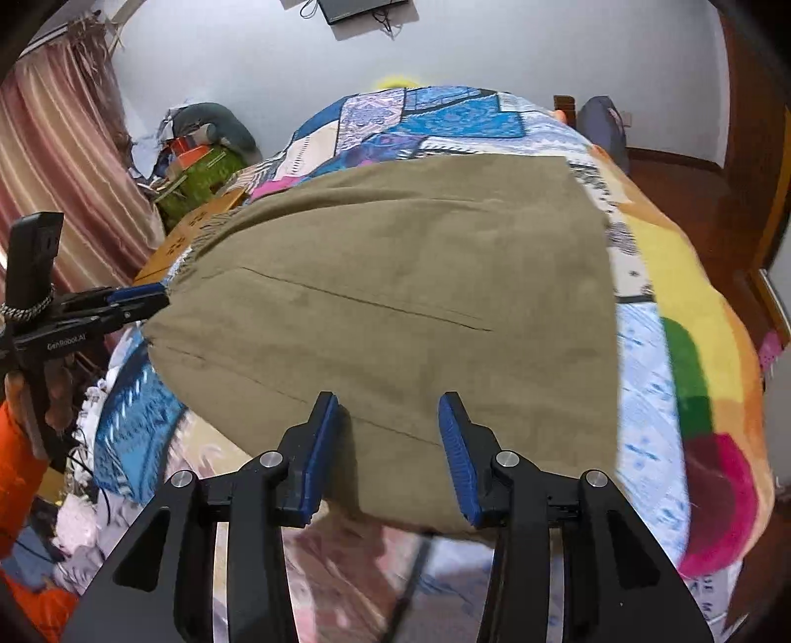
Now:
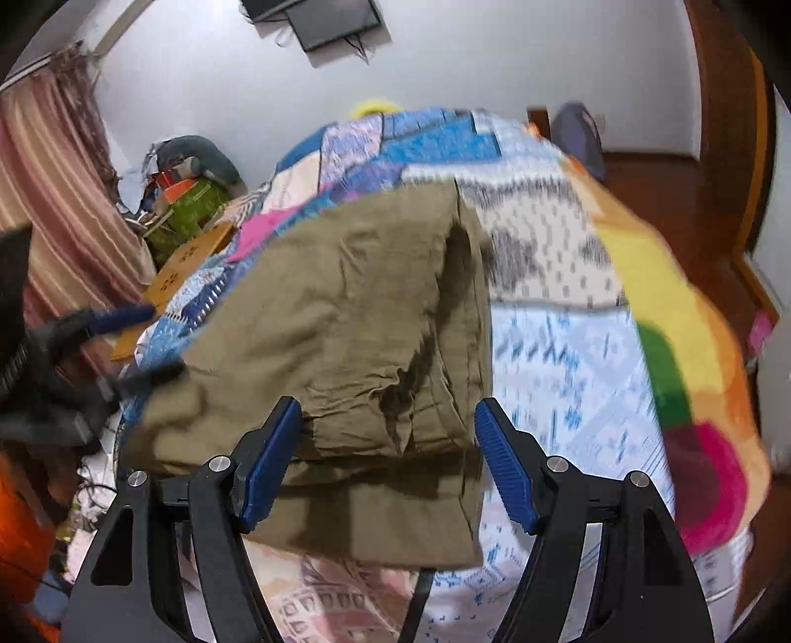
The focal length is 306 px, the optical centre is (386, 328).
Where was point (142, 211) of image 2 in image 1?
[155, 177]
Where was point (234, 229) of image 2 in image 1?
[245, 195]
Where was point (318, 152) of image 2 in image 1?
[336, 122]
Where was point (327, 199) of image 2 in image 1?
[341, 164]
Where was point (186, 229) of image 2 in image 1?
[198, 195]
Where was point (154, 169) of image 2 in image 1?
[169, 135]
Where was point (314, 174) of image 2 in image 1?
[331, 142]
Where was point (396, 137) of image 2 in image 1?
[418, 110]
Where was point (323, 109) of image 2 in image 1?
[345, 83]
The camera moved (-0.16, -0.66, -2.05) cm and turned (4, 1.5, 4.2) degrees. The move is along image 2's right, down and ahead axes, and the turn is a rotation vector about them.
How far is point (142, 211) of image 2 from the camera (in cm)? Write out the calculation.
Same point in image 1: (155, 177)
Lens distortion: too large to triangulate
Estimated depth ≈ 132.3 cm
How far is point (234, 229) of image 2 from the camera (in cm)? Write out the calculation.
Same point in image 1: (245, 195)
Lens distortion: too large to triangulate
Estimated depth ≈ 86.1 cm
